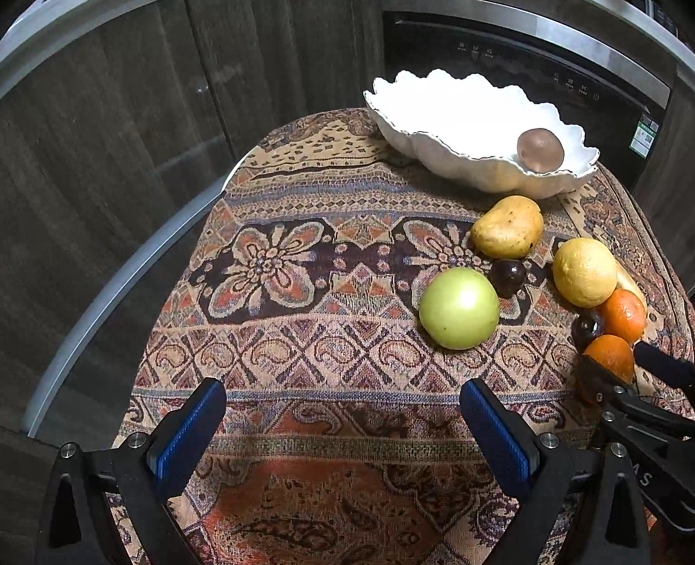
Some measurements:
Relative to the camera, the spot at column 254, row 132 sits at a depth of 41 centimeters.
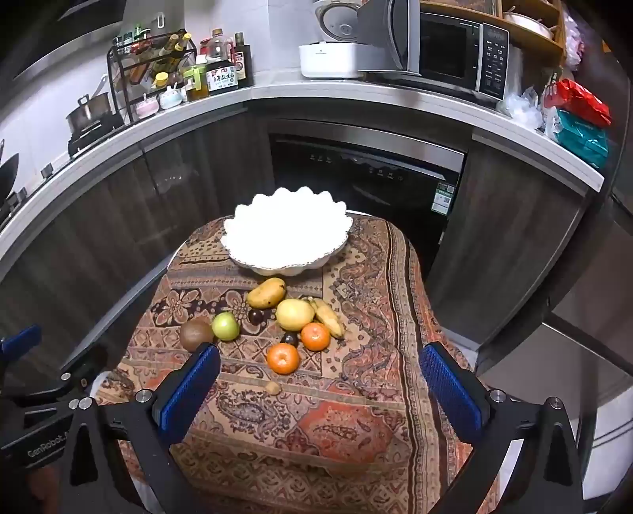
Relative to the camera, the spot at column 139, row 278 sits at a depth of 56 centimeters.
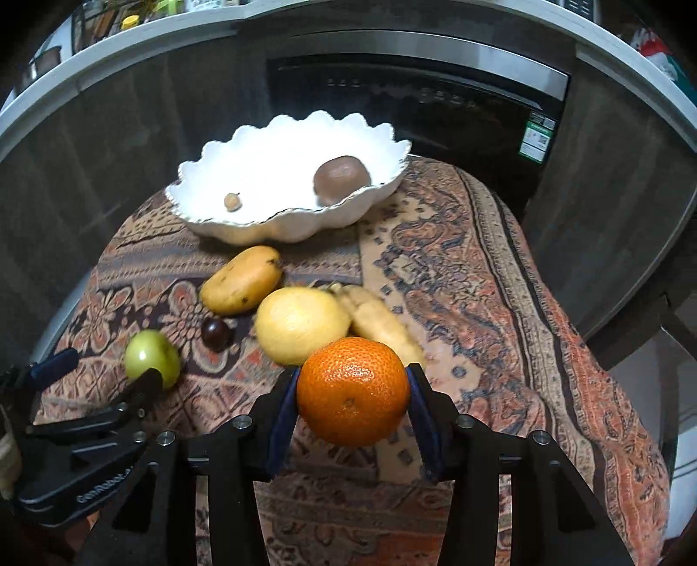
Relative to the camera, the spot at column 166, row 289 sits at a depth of 23 centimeters.
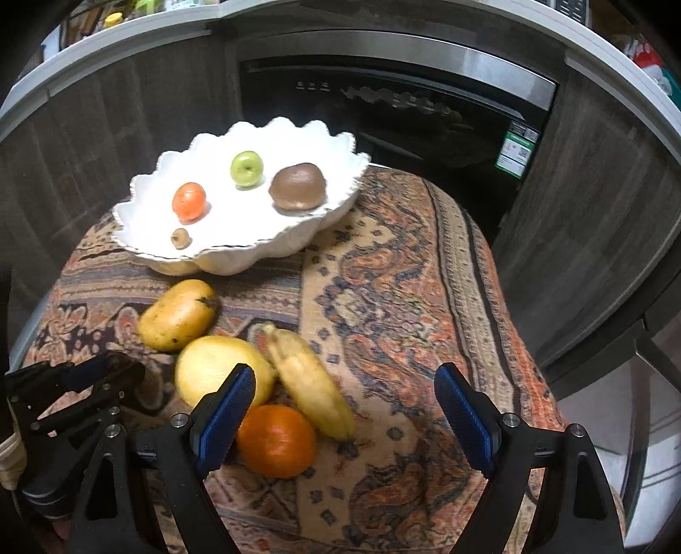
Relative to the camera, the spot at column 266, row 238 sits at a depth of 18 centimeters.
